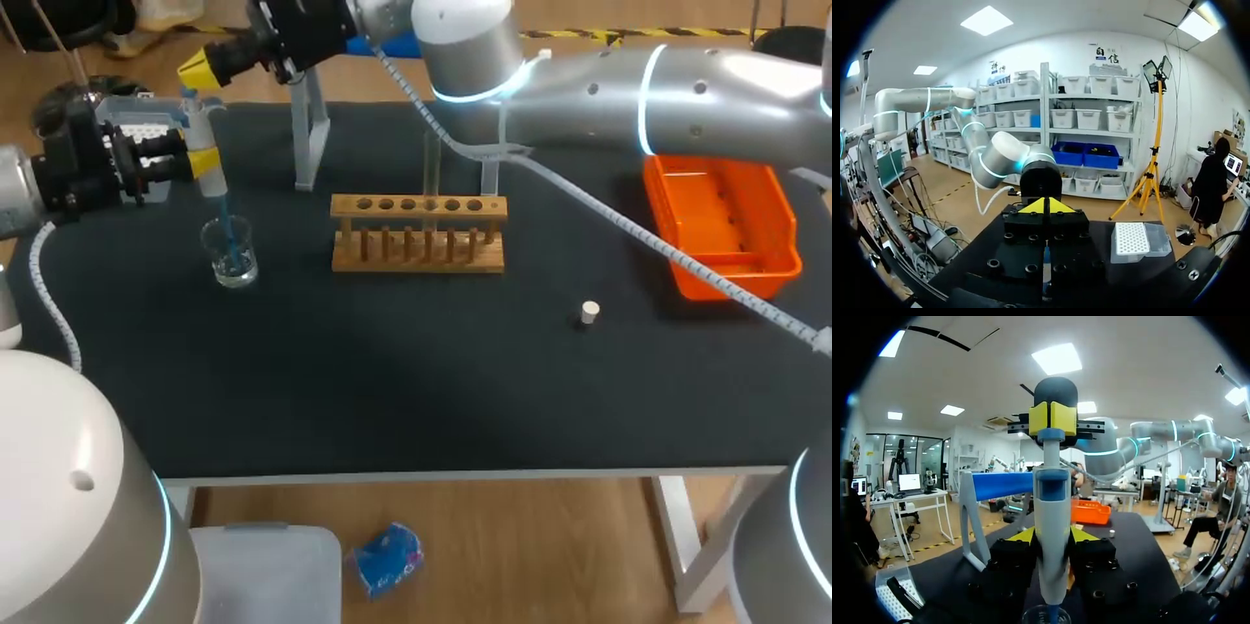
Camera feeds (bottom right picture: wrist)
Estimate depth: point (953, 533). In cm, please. 165.3
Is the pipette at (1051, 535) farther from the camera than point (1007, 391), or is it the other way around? point (1007, 391)
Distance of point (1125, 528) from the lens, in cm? 58.1
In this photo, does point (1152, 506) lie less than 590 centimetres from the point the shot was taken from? Yep.
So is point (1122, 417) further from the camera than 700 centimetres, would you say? Nope.
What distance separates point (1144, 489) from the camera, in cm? 428.6
